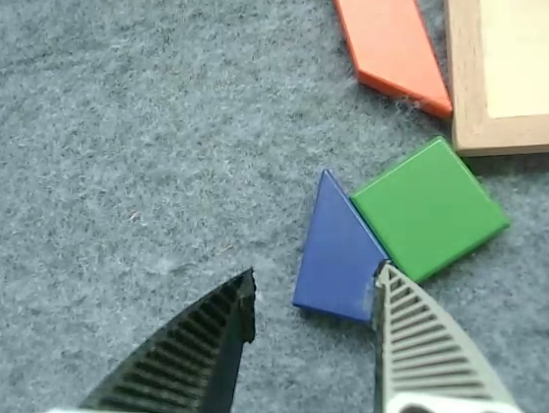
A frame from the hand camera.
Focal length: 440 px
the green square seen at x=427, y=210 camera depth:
13.7 cm
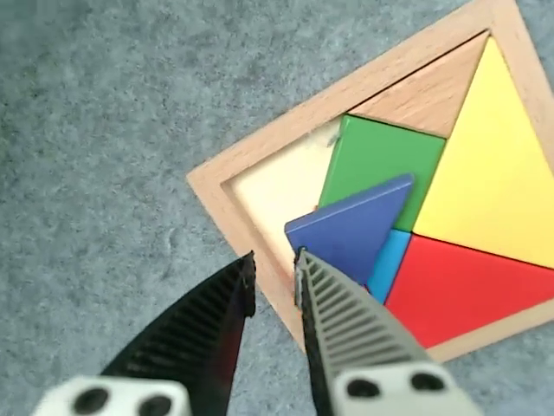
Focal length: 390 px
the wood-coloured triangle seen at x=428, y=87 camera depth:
12.9 cm
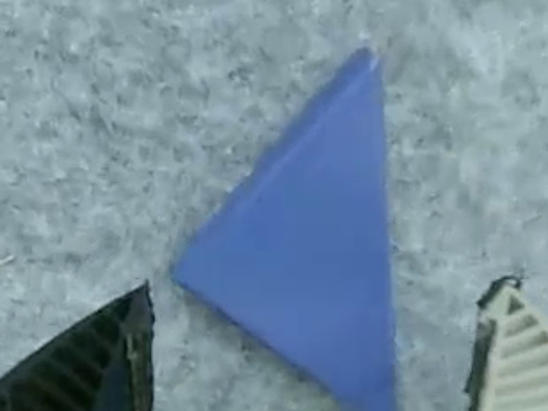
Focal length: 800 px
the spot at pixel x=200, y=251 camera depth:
13.1 cm
